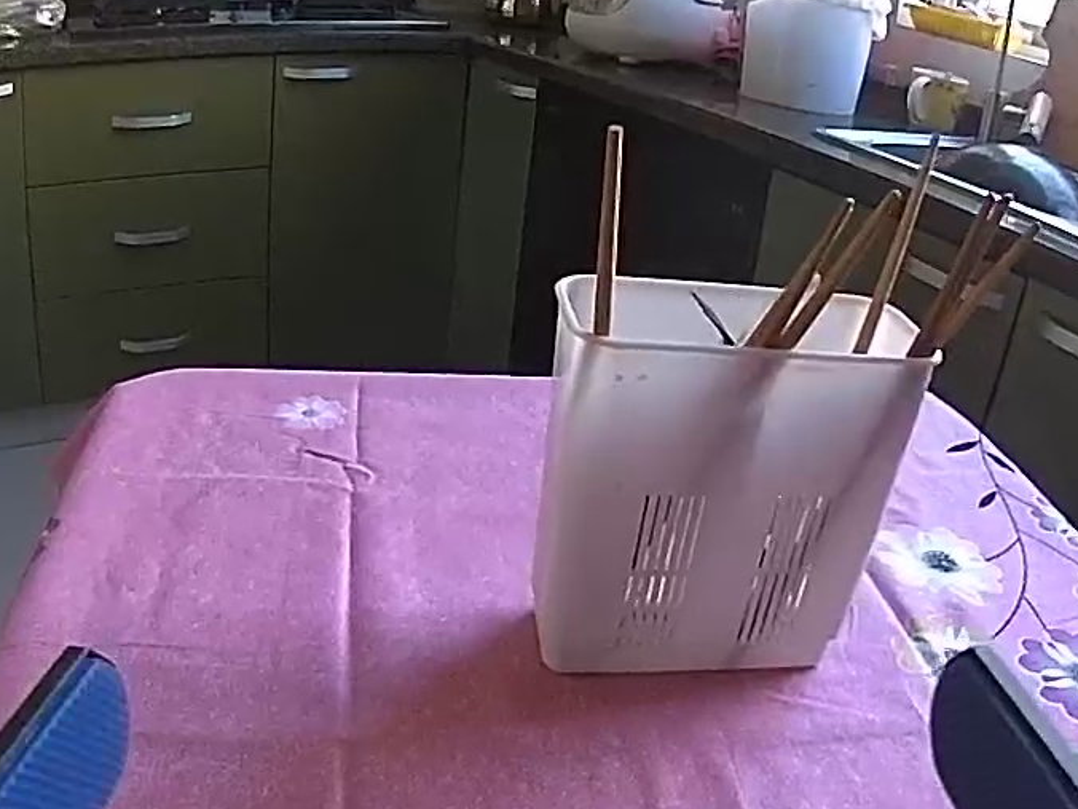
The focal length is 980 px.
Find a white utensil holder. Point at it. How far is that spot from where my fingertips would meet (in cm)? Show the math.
Where the fingertips would meet: pixel (524, 644), depth ≈ 13.1 cm
White utensil holder: pixel (716, 484), depth ≈ 36.2 cm
Forward = object depth − fingertip depth = 36.2 − 13.1 = 23.1 cm
Right of the fingertips ≈ 7.2 cm
Down from the fingertips ≈ 0.1 cm
Distance = √(forward² + right² + down²) = √(23.1² + 7.2² + 0.1²) = 24.2 cm
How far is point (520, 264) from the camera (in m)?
1.83
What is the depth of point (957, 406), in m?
1.00
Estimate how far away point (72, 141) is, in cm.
158.4
